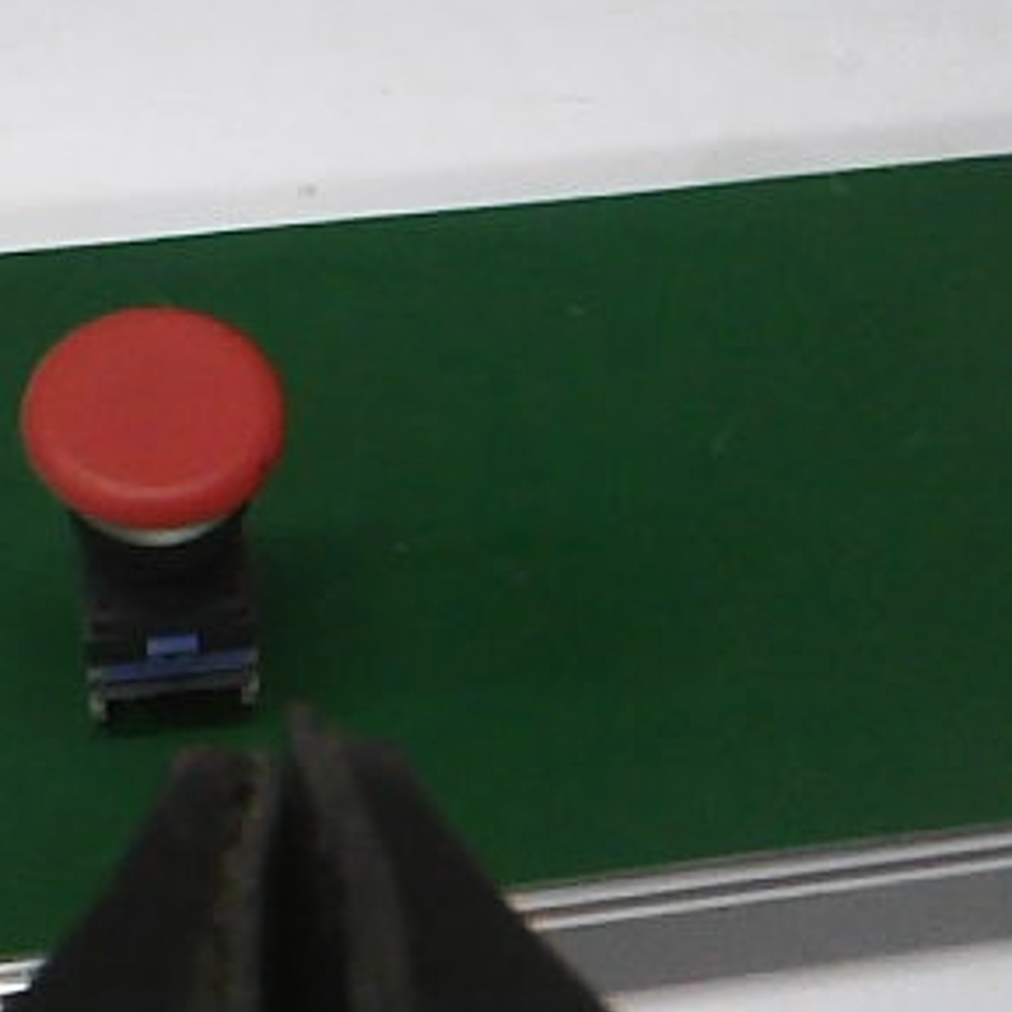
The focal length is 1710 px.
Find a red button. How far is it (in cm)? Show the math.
Position in the image: (155, 404)
Opposite edges: (22, 418), (281, 418)
Apparent span = 281 - 22 = 259 px
True span ~ 3.8 cm
Distance from the camera = focal length * true span / apparent span = 1710 * 3.8 / 259 = 25.1 cm
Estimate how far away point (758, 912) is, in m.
0.335
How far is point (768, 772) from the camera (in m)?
0.301
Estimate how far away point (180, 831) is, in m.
0.102
